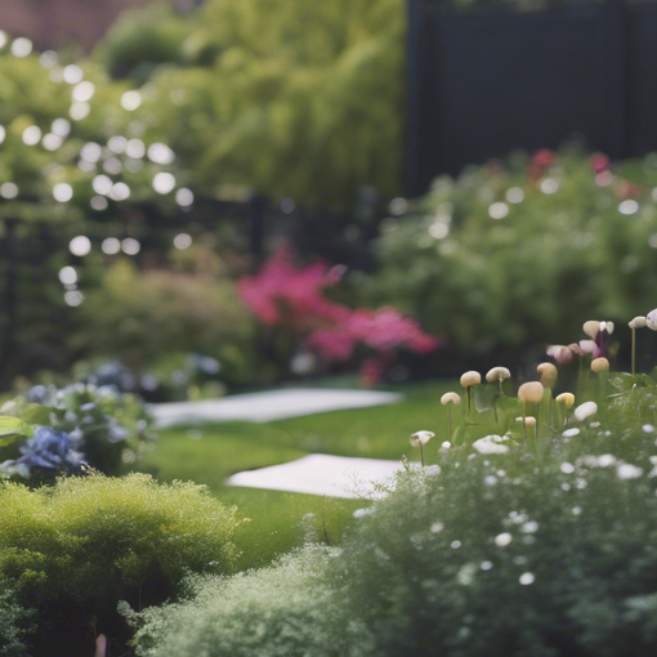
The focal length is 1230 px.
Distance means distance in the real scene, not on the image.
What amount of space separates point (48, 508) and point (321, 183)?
11788mm

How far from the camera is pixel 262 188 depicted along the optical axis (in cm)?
1541

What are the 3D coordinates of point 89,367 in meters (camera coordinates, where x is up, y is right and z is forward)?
(-0.28, -1.69, 8.63)

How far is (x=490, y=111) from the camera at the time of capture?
13082 mm

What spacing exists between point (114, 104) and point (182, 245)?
2271 millimetres

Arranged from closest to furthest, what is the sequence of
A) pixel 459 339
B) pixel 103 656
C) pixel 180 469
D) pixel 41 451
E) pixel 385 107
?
1. pixel 103 656
2. pixel 41 451
3. pixel 180 469
4. pixel 459 339
5. pixel 385 107

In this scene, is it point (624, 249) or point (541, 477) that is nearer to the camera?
point (541, 477)

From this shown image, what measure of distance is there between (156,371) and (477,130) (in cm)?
517

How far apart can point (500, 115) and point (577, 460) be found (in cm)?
1031

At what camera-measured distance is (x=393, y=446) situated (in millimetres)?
7050

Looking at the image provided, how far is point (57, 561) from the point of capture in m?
3.69

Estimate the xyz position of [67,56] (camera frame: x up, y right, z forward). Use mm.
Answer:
(3098, -2967, 13695)

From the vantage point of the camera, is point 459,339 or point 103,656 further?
point 459,339

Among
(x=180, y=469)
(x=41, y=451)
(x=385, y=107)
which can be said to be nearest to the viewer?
(x=41, y=451)

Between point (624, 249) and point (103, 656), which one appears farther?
point (624, 249)

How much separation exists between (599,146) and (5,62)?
6.05 m

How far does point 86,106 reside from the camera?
39.9 feet

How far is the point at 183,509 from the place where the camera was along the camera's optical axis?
3.87 meters

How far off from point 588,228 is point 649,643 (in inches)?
305

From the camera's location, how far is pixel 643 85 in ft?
40.4

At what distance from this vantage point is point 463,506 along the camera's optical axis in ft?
9.80

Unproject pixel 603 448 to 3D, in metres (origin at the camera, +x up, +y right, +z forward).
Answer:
(-0.32, 0.72, 3.29)

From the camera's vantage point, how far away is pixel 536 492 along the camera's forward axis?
298cm
